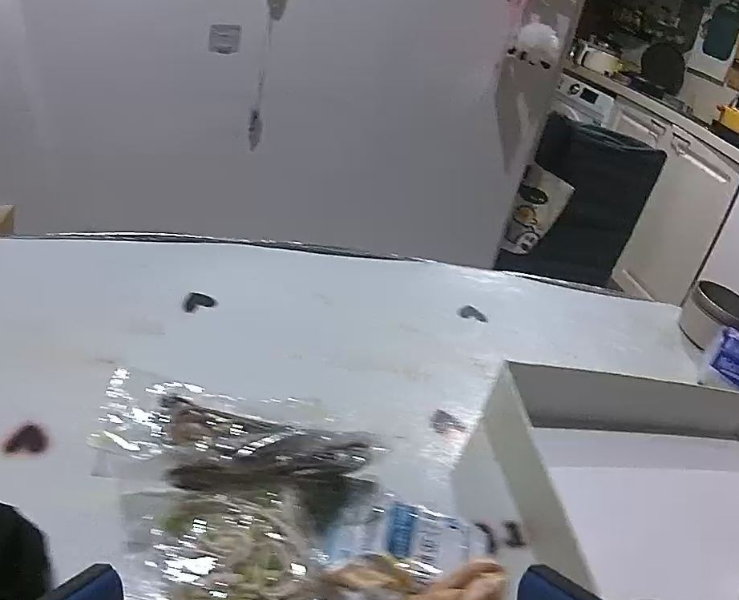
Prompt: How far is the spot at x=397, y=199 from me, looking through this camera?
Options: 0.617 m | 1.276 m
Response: 1.276 m

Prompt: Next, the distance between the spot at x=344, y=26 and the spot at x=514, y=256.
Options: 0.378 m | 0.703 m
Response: 0.703 m

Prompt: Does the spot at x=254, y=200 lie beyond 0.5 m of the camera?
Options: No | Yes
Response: Yes

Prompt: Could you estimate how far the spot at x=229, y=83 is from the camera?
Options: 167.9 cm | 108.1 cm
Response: 108.1 cm

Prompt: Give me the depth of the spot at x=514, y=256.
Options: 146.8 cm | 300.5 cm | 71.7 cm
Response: 146.8 cm

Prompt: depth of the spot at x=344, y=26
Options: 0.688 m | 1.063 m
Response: 1.063 m

